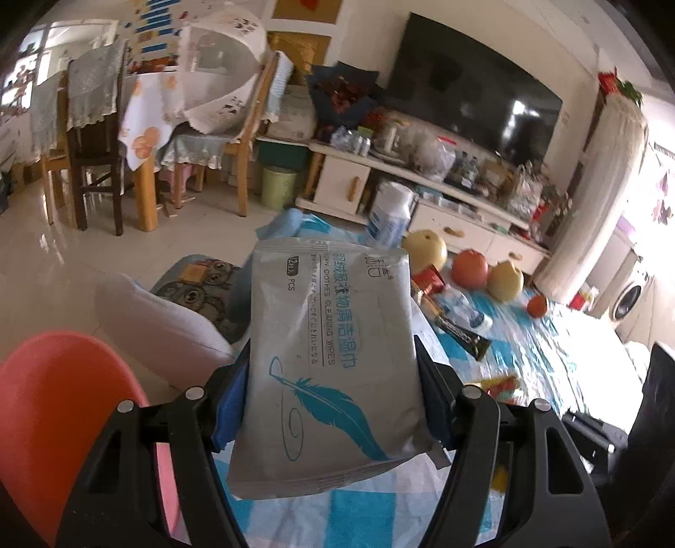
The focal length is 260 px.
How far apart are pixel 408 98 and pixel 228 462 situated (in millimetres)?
1654

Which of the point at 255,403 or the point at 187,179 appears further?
the point at 187,179

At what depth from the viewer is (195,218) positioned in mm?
1212

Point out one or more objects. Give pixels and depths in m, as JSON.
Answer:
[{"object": "wipes packet", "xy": [329, 358], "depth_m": 0.097}]

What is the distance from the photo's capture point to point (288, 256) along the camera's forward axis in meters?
0.12

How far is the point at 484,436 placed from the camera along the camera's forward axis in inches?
1.96

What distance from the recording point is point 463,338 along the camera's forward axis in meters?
0.29

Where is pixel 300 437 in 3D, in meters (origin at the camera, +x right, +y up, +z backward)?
(-0.012, -0.059, -0.081)

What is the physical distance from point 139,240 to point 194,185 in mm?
656

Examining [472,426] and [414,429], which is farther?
[414,429]

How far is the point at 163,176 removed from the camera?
125.3 cm

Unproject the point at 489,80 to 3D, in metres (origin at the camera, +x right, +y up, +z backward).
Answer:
(0.953, 1.190, -1.018)

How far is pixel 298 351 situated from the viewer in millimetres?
98

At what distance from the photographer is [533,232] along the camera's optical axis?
1372 millimetres

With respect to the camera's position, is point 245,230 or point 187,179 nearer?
point 245,230

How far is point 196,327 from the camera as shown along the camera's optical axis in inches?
9.02

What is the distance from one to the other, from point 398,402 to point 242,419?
59mm

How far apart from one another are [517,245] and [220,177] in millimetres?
2071
